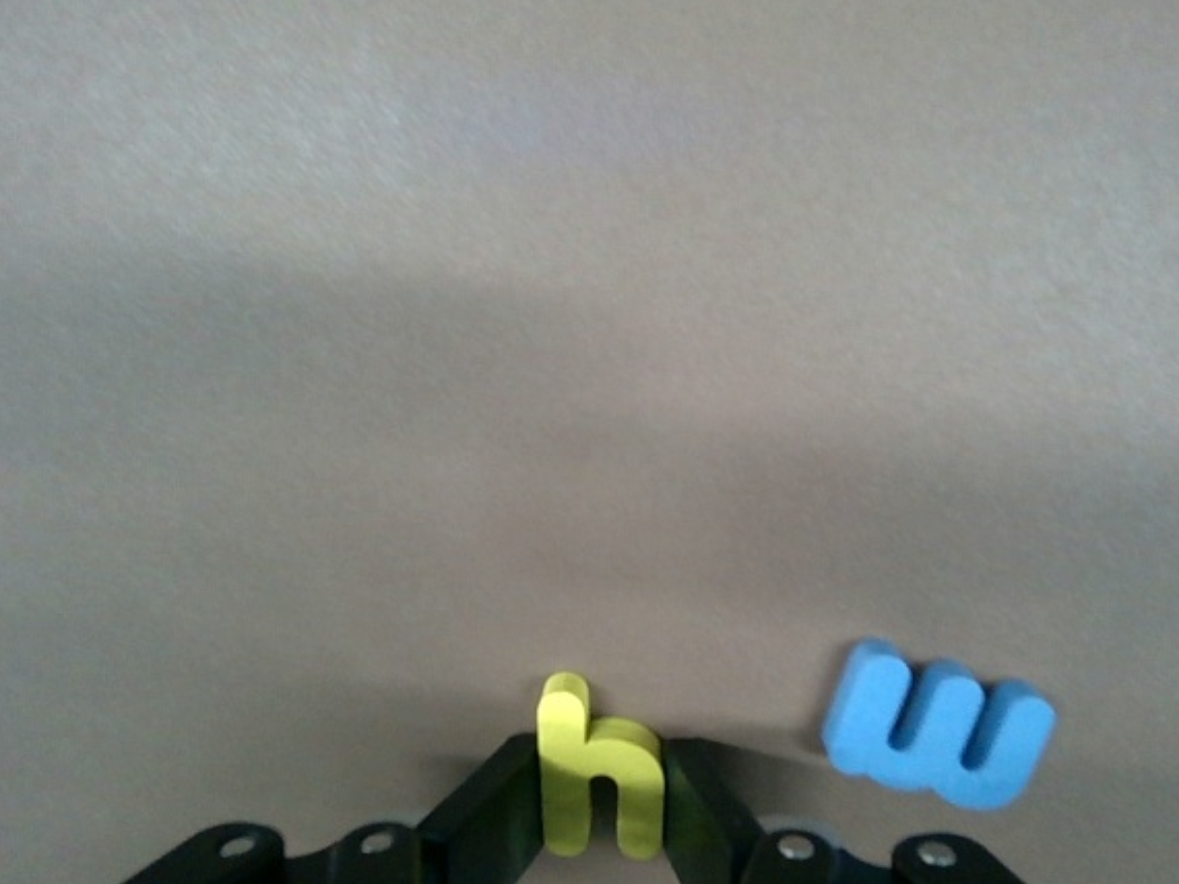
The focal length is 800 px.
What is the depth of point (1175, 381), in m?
0.136
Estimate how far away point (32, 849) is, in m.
0.161
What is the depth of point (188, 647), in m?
0.151
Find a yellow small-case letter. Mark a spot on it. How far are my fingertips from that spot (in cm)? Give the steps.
Where the fingertips would meet: pixel (604, 801), depth ~ 16.4 cm
Yellow small-case letter: pixel (601, 769), depth ~ 14.4 cm
Ahead = object depth - fingertip depth = 14.4 - 16.4 = -2.0 cm
Right of the fingertips ~ 0.1 cm
Down from the fingertips ~ -1.3 cm
Total distance = sqrt(ahead**2 + right**2 + down**2) = sqrt((-2.0)**2 + 0.1**2 + (-1.3)**2) = 2.4 cm
